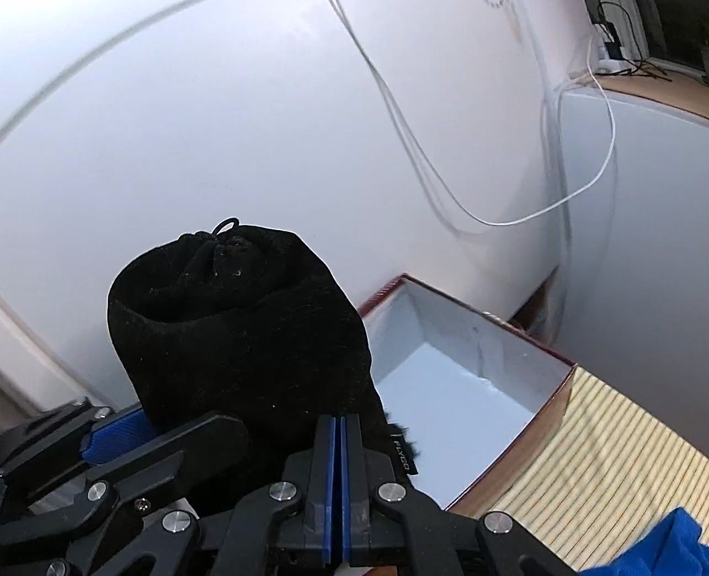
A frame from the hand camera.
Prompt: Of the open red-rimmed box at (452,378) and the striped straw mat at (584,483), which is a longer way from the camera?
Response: The farther one is the open red-rimmed box.

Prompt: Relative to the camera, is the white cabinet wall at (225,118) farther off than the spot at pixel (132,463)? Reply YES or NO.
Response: YES

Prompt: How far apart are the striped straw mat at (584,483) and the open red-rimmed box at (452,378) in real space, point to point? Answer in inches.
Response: Close to 6.8 inches.

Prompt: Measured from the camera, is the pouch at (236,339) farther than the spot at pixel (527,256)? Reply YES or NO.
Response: NO

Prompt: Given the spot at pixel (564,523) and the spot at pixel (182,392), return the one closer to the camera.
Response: The spot at pixel (182,392) is nearer.

